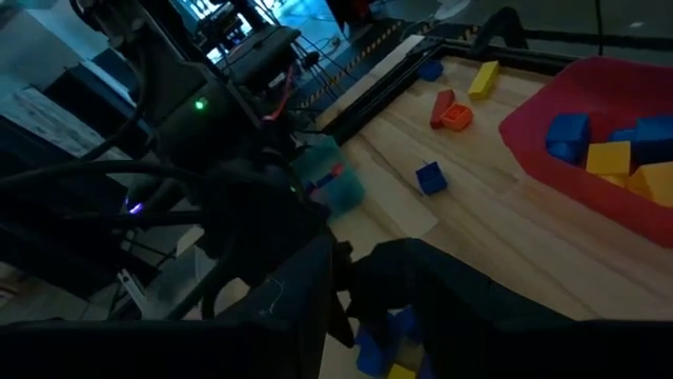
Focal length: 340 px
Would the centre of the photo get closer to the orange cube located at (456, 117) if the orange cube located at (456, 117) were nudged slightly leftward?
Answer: Yes
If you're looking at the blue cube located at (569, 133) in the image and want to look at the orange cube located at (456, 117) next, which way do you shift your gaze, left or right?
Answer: Left
